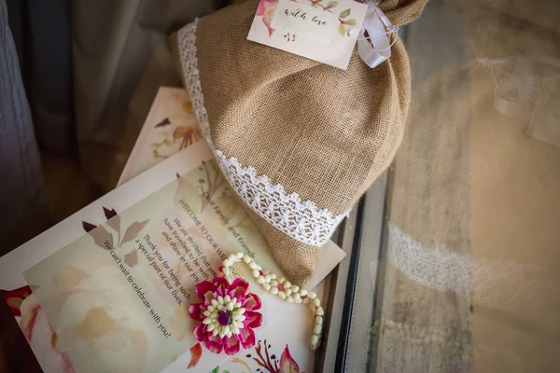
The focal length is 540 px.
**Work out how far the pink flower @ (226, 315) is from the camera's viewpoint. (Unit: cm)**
~40.3cm

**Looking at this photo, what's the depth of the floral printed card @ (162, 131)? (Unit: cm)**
~50.1cm

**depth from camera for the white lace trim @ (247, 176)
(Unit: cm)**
~41.0cm

